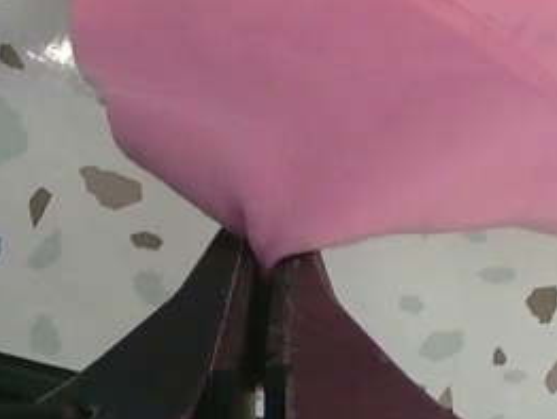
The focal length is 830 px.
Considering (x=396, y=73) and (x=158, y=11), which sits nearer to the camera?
(x=158, y=11)

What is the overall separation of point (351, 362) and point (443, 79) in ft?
0.641

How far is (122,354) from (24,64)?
16.0 centimetres

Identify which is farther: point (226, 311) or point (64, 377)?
point (64, 377)

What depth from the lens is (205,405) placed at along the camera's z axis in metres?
0.076

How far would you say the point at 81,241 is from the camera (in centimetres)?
26.2

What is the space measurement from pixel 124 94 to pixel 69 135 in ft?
0.070

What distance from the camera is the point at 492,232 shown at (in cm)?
31.3

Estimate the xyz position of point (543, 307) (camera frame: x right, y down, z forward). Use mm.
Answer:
(108, 39, 340)

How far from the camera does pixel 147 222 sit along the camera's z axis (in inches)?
10.47

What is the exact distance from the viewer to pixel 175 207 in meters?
0.267

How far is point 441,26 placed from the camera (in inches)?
10.36

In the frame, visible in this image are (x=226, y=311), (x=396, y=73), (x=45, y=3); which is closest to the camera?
(x=226, y=311)

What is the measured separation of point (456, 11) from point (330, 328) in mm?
191

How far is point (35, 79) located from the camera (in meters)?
0.234

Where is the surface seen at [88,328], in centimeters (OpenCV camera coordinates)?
(-6.1, 3.8, 27.7)

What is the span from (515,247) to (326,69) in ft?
0.387

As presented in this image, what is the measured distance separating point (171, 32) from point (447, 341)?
0.557 feet

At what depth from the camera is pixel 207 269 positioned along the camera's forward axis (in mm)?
120

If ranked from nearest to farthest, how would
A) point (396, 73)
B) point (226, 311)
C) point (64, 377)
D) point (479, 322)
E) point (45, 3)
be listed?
point (226, 311) < point (45, 3) < point (396, 73) < point (64, 377) < point (479, 322)

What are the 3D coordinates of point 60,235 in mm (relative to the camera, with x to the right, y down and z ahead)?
(-67, 7, 259)

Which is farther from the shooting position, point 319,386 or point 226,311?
point 226,311

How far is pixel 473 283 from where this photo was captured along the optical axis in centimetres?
32.1
